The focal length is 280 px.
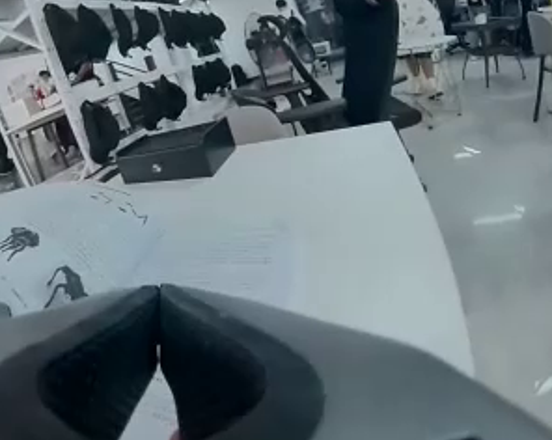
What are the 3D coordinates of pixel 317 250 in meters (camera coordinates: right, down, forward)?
(0.042, 0.031, 0.302)

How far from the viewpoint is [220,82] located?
1.960 meters

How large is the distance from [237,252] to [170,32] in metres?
1.622

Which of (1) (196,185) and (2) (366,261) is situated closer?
(2) (366,261)

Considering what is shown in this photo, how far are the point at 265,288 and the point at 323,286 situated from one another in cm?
5.0

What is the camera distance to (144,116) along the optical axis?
3.758 ft

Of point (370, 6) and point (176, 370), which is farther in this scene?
point (370, 6)

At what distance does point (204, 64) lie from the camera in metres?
1.782

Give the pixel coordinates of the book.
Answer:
(107,235)

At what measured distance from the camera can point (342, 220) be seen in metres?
0.335

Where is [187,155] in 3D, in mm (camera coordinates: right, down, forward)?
(-161, -118, 502)

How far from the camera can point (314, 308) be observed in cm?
24.4

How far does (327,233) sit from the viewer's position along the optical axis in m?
0.321

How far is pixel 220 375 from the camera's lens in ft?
0.272

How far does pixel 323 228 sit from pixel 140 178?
0.416m

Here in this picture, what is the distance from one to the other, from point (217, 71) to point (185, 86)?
1.388 ft

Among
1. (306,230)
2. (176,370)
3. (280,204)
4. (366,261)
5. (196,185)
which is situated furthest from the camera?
(196,185)

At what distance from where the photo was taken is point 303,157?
1.651 feet
